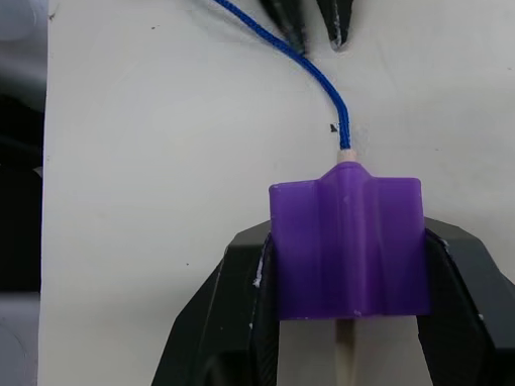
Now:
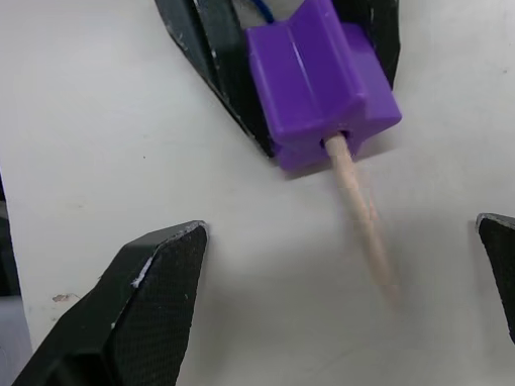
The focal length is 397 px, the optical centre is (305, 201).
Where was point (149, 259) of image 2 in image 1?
on the gripper
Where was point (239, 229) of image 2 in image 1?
hidden
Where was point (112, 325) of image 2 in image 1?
on the gripper
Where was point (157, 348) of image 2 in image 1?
on the gripper
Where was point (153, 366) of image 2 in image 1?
on the gripper
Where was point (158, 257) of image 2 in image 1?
on the gripper
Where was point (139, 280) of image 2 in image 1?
on the gripper
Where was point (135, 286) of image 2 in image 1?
on the gripper
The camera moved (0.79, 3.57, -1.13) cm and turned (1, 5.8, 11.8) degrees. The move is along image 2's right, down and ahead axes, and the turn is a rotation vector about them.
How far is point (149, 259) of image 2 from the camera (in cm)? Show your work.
In image 1: it moves with the camera, so can't triangulate
Depth ~ 7.1 cm
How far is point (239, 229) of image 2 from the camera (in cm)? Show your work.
In image 1: hidden, so can't triangulate
Depth ~ 10.5 cm
